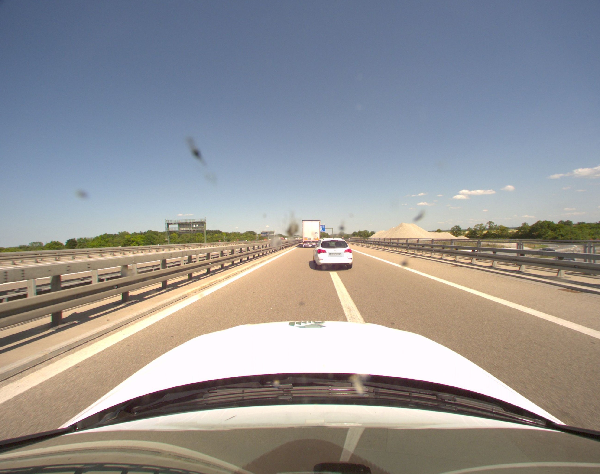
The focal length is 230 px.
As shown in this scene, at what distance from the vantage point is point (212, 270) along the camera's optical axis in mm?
10212

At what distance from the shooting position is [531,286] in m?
6.43

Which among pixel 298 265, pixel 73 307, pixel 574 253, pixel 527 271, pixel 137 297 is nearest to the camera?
pixel 73 307

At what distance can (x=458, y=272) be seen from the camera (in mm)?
9071

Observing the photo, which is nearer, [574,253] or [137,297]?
[137,297]

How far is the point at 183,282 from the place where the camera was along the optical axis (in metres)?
7.64

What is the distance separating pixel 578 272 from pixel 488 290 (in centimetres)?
451

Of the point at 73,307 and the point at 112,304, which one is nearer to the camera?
the point at 73,307

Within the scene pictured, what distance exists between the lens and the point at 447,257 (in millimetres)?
13962

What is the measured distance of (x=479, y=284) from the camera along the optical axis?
687 centimetres

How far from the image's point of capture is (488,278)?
7.64m

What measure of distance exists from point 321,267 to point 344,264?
0.95m

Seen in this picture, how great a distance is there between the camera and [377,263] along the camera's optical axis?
41.8 feet

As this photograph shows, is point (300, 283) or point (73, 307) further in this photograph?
point (300, 283)

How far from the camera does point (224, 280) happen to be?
27.0 feet

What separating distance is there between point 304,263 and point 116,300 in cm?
903

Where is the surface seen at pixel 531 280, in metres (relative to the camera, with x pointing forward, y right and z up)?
(7.19, 7.52, -1.40)

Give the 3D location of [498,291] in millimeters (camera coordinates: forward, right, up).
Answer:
(5939, 5316, -1438)

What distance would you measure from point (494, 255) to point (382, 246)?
1782 centimetres

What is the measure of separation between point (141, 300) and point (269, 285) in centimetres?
333

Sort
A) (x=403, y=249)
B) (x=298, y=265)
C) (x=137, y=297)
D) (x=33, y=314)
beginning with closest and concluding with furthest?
(x=33, y=314) → (x=137, y=297) → (x=298, y=265) → (x=403, y=249)

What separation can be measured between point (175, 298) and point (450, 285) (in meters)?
7.66

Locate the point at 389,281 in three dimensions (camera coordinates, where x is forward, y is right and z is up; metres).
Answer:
(7.52, 3.02, -1.48)
